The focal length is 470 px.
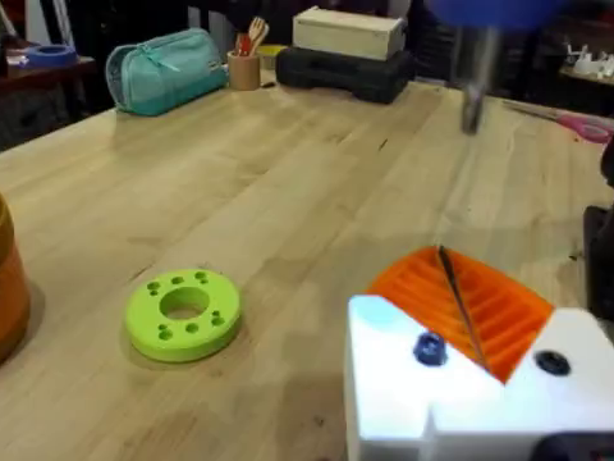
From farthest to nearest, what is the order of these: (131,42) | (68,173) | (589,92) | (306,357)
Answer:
(131,42) → (589,92) → (68,173) → (306,357)

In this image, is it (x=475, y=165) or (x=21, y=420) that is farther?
(x=475, y=165)

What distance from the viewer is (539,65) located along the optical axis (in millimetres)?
1619

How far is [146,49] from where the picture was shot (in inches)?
28.46

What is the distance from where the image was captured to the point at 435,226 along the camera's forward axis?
51.1cm

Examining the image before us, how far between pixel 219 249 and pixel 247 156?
209 millimetres

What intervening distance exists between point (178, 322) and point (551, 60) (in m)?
1.700

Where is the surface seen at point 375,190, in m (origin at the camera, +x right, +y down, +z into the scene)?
(0.085, -0.050, 0.572)

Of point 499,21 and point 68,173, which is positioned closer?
point 499,21

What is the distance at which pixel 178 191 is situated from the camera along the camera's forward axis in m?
0.547

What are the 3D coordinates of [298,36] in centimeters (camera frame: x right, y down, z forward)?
(-1.5, -36.8, 89.1)

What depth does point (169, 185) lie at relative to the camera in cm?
56.0

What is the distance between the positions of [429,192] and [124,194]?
0.359 metres

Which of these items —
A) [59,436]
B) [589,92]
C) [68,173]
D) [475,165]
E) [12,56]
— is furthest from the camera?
[589,92]

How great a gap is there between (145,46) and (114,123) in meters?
0.130

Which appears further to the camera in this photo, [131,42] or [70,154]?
[131,42]

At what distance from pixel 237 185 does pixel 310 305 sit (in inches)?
8.83

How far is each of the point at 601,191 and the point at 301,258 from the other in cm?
42.6

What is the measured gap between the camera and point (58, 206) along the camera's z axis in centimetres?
51.1

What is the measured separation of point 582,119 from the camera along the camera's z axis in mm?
821

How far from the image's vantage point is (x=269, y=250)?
18.13 inches

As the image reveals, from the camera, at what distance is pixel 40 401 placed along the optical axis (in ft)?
1.031

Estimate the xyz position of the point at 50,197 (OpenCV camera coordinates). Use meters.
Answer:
(-0.281, -0.036, 0.524)
